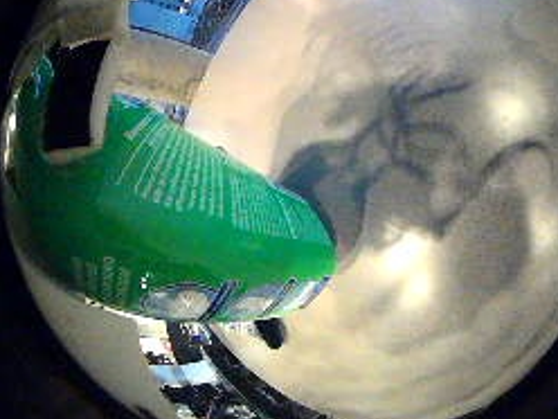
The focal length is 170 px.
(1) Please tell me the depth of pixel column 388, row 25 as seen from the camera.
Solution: 2.3 inches
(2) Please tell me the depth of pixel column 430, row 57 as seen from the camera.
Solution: 1.9 inches
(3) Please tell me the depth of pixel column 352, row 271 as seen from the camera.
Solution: 4.6 inches
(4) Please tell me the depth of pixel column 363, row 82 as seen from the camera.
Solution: 3.5 inches
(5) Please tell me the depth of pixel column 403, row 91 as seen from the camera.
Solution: 2.7 inches
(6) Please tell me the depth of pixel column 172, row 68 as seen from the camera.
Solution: 37.6 inches
